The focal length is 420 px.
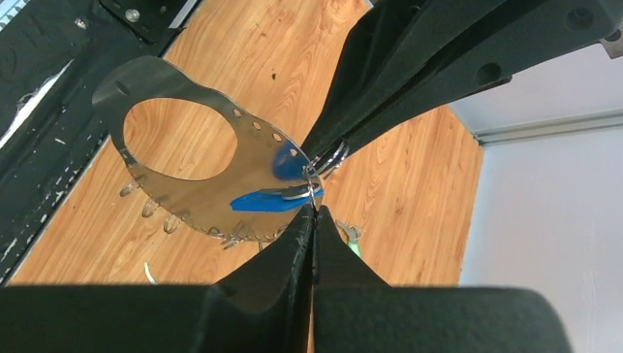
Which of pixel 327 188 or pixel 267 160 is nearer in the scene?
pixel 267 160

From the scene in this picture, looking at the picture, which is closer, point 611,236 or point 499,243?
point 611,236

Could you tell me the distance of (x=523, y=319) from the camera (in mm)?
31

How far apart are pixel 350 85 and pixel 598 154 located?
0.852m

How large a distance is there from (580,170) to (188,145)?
77.2 cm

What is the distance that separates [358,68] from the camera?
0.180 meters

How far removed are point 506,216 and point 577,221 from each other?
141mm

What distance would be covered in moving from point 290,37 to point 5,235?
0.412 meters

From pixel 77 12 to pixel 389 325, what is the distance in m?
0.477

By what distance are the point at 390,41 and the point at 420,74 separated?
0.023 meters

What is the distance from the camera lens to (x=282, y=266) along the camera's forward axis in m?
0.090

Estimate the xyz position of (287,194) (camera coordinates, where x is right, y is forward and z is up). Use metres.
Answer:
(-0.010, 0.175, -0.007)

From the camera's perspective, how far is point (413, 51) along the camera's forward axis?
0.483 feet

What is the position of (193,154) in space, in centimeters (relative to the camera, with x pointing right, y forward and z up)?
(-13.5, 48.6, 2.6)

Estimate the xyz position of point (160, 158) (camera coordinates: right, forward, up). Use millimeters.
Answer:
(-163, 460, 20)

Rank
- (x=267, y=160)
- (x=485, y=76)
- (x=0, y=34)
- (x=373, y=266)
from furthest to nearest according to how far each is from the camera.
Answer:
(x=373, y=266) → (x=0, y=34) → (x=267, y=160) → (x=485, y=76)

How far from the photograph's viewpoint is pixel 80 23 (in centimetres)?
41.0

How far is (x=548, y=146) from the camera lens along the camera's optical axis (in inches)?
35.43

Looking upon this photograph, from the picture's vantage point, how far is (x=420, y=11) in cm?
14.1

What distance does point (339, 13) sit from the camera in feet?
2.213

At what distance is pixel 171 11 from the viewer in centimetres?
47.3

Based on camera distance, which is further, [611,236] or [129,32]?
[611,236]

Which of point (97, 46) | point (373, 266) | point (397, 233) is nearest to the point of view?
point (97, 46)
